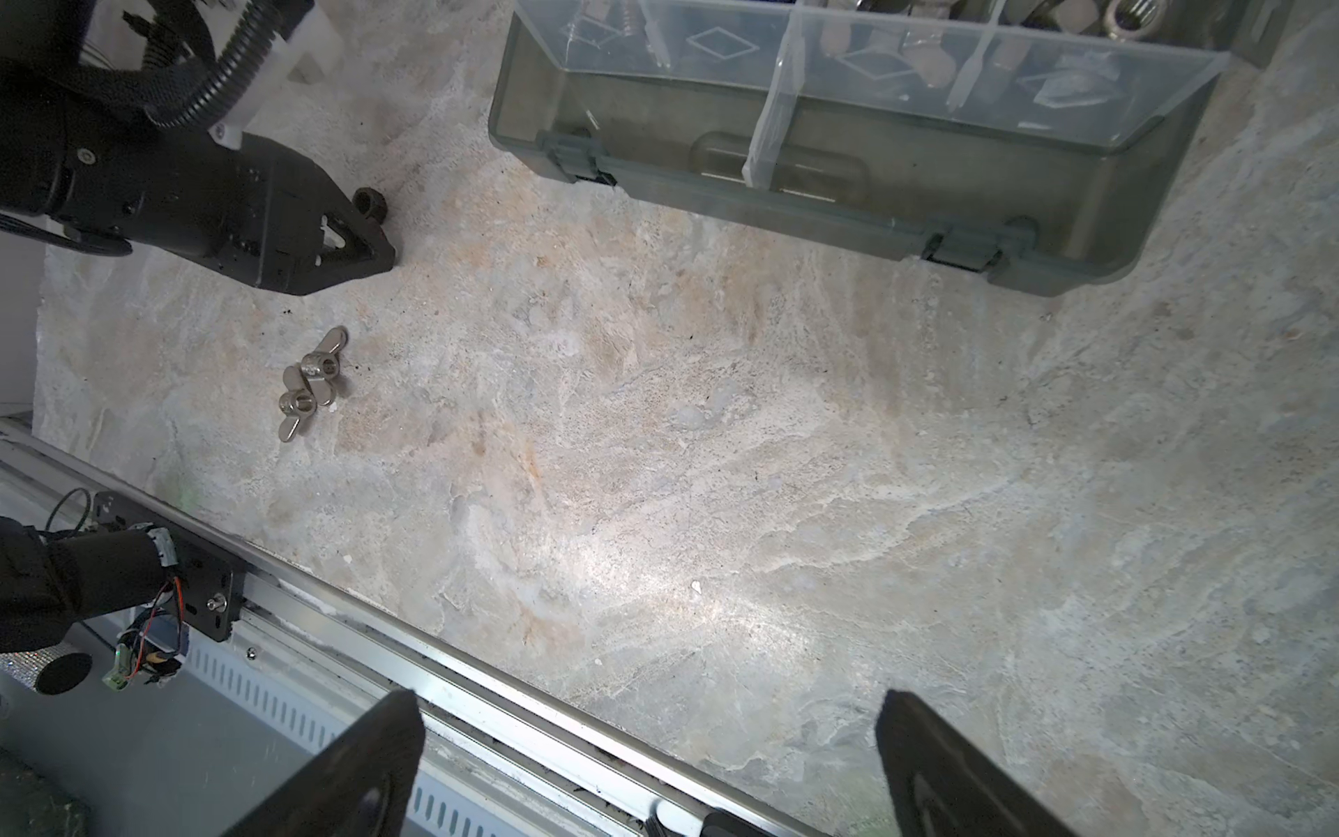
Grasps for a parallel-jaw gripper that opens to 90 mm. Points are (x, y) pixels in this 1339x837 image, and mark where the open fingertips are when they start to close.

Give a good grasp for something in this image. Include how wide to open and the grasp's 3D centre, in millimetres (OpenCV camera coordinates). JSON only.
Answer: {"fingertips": [[314, 344], [340, 418]], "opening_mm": 60, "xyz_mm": [-245, -51, 359]}

